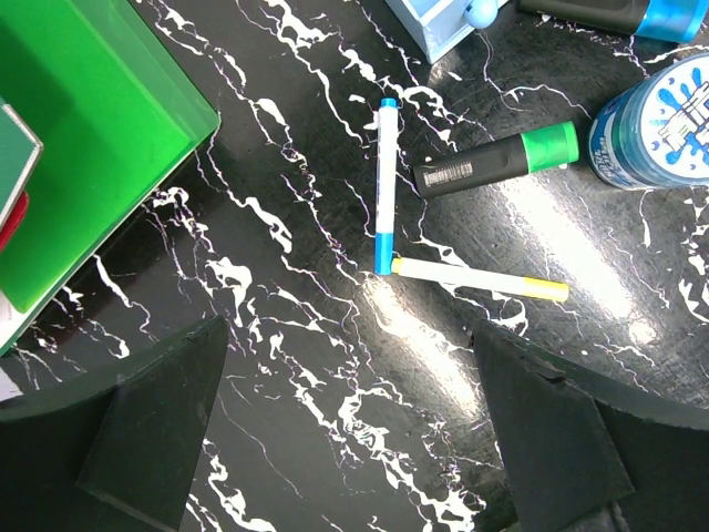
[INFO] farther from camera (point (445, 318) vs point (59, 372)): Point (59, 372)
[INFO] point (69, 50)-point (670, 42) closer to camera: Point (670, 42)
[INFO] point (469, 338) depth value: 0.319 m
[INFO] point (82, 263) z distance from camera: 0.357 m
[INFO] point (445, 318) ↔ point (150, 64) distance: 0.295 m
